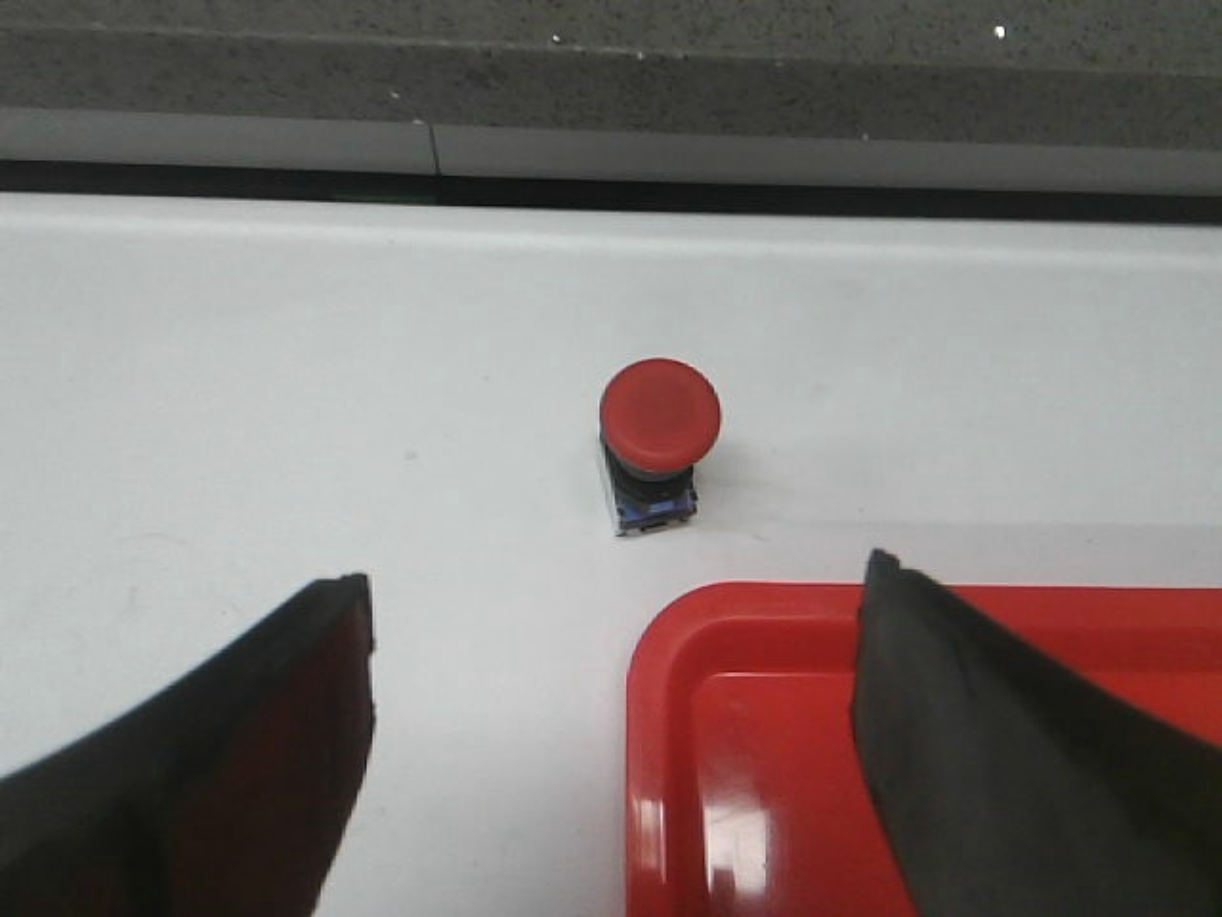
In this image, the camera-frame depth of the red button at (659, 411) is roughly 29.1 cm.
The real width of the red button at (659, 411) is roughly 3.8 cm.
